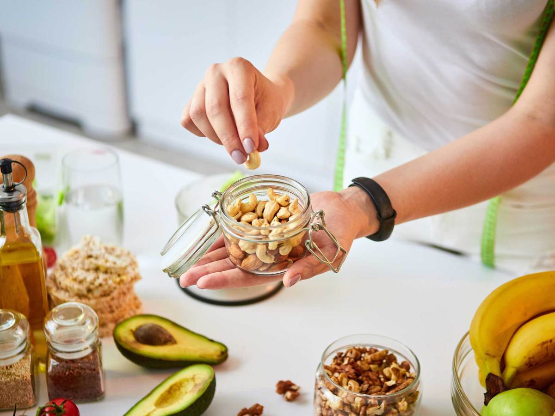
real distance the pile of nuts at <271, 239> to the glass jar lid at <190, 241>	0.087 m
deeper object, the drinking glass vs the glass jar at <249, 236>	the drinking glass
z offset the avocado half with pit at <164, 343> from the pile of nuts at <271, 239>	0.160 m
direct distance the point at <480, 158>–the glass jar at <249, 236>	0.321 m
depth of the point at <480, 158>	0.998 m
